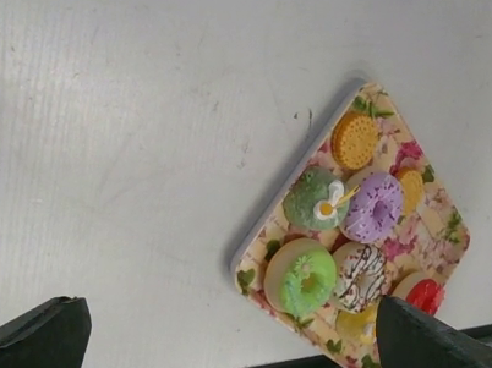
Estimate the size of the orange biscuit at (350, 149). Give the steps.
Physical size ~ 4.8 cm
Edges: (345, 169), (362, 114)
Size in pixels = sqrt((362 - 345)**2 + (169 - 114)**2) = 58 px
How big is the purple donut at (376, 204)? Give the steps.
Physical size ~ 6.3 cm
Edges: (369, 242), (377, 173)
Size in pixels = sqrt((377 - 369)**2 + (242 - 173)**2) = 69 px
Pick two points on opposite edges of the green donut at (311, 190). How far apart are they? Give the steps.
Physical size ~ 4.9 cm
Edges: (301, 225), (337, 177)
Size in pixels = sqrt((337 - 301)**2 + (225 - 177)**2) = 60 px
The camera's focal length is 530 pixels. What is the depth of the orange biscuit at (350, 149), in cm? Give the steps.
Depth = focal length * physical size / size in pixels = 530 * 4.8 / 58 = 43.9 cm
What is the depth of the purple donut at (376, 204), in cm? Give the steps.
Depth = focal length * physical size / size in pixels = 530 * 6.3 / 69 = 48.4 cm
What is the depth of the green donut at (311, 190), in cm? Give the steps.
Depth = focal length * physical size / size in pixels = 530 * 4.9 / 60 = 43.3 cm
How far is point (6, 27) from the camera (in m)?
0.29
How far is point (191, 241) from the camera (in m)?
0.41
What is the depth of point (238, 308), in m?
0.47
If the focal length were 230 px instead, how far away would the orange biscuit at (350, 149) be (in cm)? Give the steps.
Depth = focal length * physical size / size in pixels = 230 * 4.8 / 58 = 19.0 cm
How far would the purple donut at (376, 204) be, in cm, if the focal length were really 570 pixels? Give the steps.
Depth = focal length * physical size / size in pixels = 570 * 6.3 / 69 = 52.0 cm
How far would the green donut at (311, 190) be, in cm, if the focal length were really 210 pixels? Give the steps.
Depth = focal length * physical size / size in pixels = 210 * 4.9 / 60 = 17.1 cm
